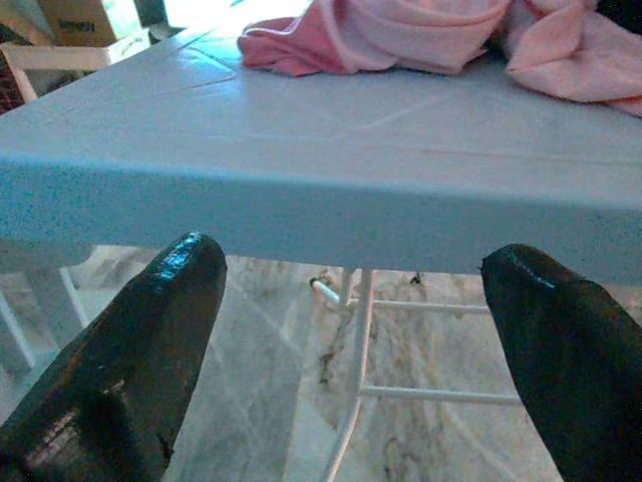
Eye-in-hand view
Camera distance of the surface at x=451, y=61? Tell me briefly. The distance between the lens and the surface at x=451, y=61 is 10.3 inches.
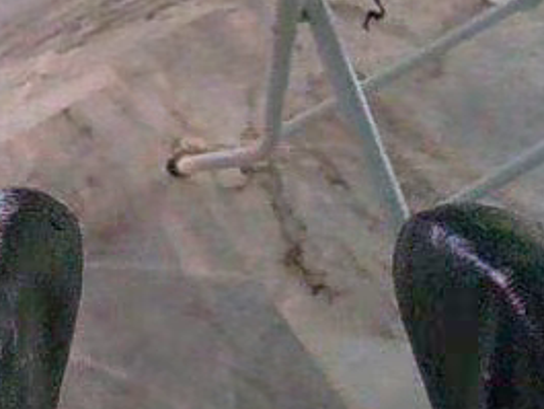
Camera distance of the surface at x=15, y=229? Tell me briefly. The distance between the lens and the surface at x=15, y=229 is 3.3 inches.
